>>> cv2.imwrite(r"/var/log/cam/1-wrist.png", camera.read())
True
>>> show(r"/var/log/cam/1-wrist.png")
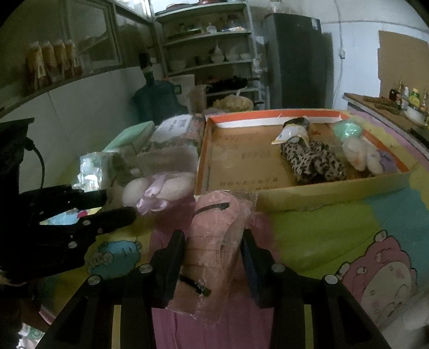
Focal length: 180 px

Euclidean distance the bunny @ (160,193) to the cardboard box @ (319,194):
15.0 cm
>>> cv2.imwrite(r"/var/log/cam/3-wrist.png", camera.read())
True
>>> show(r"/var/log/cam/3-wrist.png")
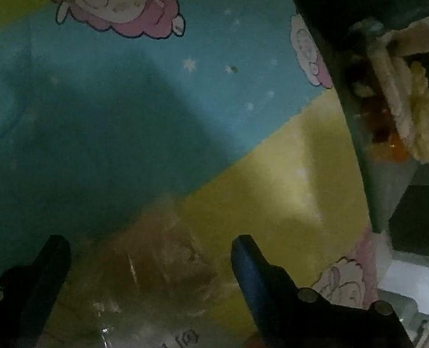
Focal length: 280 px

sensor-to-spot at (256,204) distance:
14.3 cm
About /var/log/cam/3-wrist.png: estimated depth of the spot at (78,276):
10.0 cm
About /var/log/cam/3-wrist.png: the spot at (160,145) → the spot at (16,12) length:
9.4 cm
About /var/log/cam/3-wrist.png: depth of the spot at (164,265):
11.7 cm
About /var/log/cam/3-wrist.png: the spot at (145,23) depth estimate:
11.6 cm
